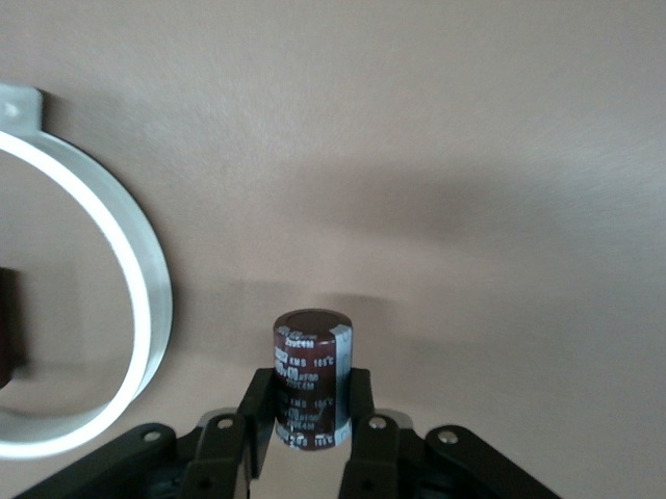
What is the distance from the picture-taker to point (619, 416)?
203 millimetres

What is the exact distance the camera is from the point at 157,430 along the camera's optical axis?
0.111 m

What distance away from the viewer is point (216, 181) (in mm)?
188

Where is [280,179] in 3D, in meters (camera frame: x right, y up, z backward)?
(-0.026, 0.035, -0.187)

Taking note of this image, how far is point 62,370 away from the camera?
8.52 inches

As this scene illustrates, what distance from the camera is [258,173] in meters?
0.187

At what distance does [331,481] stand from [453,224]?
15.5 cm

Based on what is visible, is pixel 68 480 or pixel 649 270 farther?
pixel 649 270

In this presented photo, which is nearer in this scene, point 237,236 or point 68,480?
point 68,480

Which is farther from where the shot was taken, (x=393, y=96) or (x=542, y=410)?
(x=542, y=410)

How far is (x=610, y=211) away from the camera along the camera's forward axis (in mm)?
181

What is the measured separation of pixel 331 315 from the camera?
0.162 metres

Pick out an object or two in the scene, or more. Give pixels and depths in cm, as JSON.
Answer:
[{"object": "capacitor", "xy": [310, 377], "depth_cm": 14.2}]

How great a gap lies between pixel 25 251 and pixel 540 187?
252mm

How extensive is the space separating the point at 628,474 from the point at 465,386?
100 millimetres

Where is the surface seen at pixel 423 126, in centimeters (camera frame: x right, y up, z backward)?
(3.8, 5.6, -17.8)

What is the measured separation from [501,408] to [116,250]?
0.656 ft

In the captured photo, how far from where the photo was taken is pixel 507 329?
0.644ft
